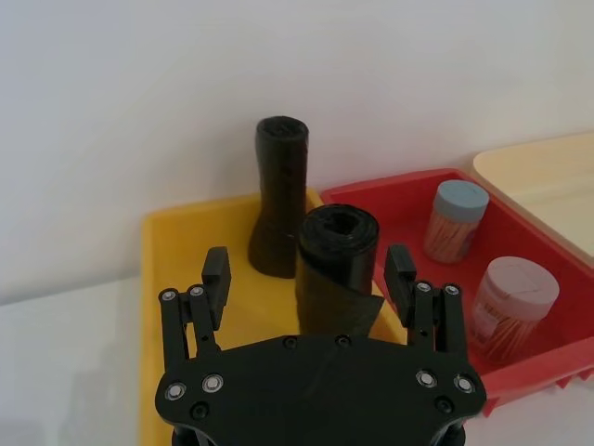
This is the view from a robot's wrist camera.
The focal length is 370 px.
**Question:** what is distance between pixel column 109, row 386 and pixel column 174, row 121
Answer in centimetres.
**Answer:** Approximately 23.8 centimetres.

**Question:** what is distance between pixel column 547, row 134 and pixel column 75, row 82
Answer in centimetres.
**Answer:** Approximately 55.7 centimetres.

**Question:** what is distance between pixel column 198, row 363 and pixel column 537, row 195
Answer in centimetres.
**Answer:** Approximately 56.2 centimetres.

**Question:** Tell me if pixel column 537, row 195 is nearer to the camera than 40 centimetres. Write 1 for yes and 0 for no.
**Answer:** 0

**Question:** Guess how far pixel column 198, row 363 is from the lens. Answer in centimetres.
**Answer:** Approximately 11.7 centimetres.

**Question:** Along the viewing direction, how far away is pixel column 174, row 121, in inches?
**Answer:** Approximately 13.2 inches.

